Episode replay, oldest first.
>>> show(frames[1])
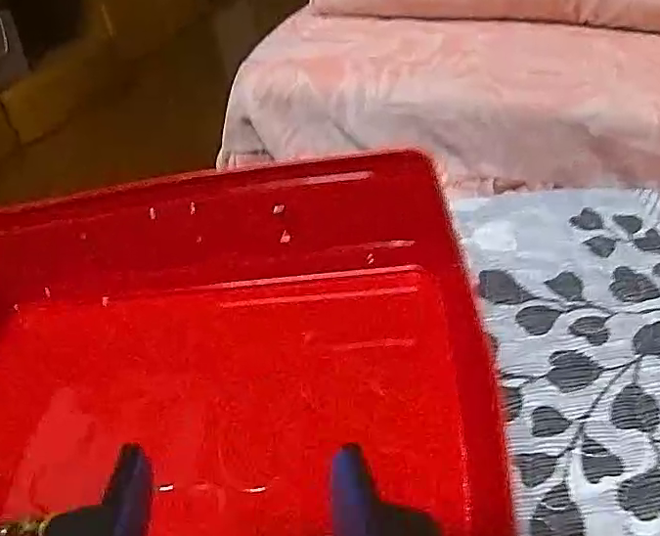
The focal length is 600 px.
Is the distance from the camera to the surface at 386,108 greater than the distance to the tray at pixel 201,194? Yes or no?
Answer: yes
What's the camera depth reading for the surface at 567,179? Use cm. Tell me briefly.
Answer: Estimated at 62 cm.
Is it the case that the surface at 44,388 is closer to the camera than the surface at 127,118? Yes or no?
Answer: yes
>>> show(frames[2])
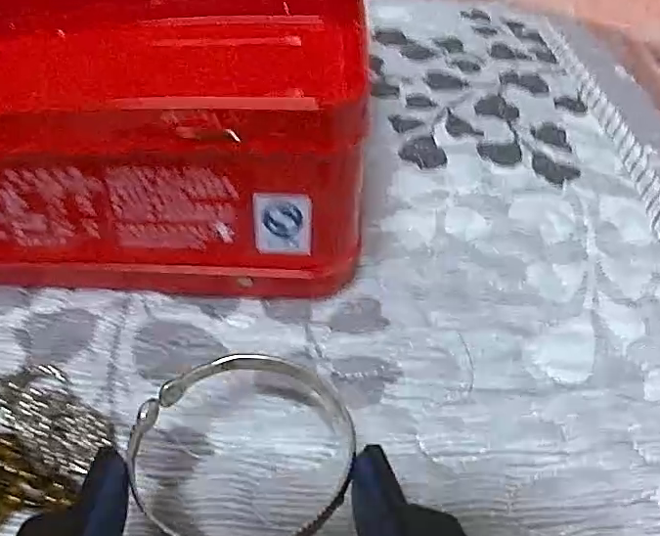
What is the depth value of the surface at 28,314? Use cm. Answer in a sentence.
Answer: I'd say 18 cm.
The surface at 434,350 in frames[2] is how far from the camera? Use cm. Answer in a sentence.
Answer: The depth is 17 cm.
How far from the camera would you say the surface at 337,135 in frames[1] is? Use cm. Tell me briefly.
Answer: 69 cm from the camera.
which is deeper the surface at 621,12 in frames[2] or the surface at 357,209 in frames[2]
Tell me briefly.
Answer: Probably the surface at 621,12 in frames[2].
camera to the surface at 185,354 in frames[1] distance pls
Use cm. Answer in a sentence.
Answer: It's about 27 cm away.
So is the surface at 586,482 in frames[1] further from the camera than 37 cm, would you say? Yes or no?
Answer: no
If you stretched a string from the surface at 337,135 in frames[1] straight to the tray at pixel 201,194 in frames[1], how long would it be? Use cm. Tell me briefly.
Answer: Around 44 cm, point to point.
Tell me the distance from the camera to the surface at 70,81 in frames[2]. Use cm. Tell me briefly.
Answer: Around 29 cm.
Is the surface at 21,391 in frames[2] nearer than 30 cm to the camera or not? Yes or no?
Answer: yes
